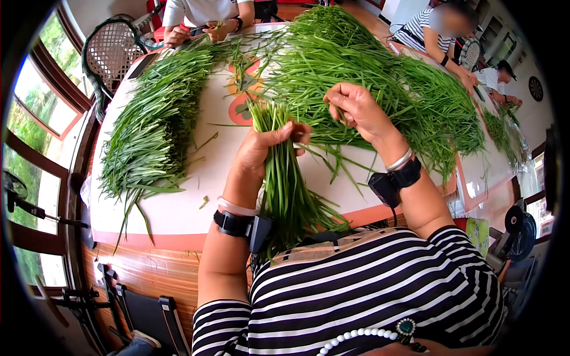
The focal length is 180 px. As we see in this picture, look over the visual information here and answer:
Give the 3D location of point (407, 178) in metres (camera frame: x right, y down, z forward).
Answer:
(0.205, 0.015, 0.248)

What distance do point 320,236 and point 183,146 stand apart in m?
0.342

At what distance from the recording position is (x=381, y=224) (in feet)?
1.703

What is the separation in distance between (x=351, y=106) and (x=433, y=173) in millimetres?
370

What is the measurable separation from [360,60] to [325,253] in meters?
0.460

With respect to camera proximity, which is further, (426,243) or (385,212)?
(385,212)

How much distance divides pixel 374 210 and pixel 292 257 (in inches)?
9.14

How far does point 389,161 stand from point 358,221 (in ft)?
0.481

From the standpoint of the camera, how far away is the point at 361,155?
0.388 metres

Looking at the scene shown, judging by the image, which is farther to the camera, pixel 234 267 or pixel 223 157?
pixel 223 157

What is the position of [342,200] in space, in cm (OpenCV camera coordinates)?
(12.6, 6.4, 36.1)

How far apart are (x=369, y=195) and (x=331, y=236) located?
5.46 inches

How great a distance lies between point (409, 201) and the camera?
25.3cm

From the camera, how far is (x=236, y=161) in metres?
0.279

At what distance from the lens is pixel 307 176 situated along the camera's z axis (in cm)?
37.2

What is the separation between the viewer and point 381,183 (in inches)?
10.52

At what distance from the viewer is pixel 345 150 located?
1.280 ft

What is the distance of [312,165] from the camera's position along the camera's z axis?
1.230ft

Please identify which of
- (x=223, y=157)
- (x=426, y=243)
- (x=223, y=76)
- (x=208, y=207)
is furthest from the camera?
(x=223, y=76)

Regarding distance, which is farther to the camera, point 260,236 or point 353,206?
point 353,206

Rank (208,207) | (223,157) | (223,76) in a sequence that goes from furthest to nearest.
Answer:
(223,76), (223,157), (208,207)

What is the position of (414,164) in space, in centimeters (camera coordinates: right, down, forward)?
(22.0, -0.8, 24.5)

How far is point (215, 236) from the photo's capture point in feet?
0.883
